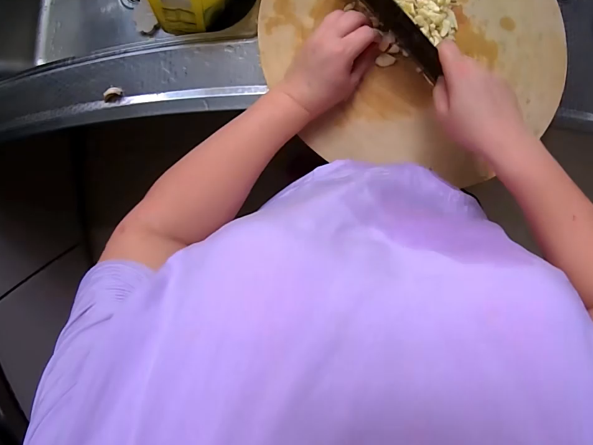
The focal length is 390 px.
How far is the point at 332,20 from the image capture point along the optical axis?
35.6 centimetres

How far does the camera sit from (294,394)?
155mm

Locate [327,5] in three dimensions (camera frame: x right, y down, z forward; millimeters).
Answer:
(26, -254, 398)

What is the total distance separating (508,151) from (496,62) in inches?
7.39

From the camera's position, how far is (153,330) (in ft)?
0.60

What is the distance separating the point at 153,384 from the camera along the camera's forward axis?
159mm

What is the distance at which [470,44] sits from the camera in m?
0.39

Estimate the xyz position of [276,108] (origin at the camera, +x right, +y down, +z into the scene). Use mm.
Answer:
(-22, -110, 363)

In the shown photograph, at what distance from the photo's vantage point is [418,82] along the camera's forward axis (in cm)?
40.9

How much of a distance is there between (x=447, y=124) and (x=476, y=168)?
0.13 m

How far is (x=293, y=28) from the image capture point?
0.41 metres

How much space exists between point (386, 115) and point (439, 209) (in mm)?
133

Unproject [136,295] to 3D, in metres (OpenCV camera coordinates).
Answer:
(-0.095, 0.041, 0.208)

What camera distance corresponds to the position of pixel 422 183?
0.37 metres

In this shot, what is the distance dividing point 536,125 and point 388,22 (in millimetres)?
230

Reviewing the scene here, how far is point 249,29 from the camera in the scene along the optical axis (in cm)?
47.4

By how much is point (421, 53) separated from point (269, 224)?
309 mm
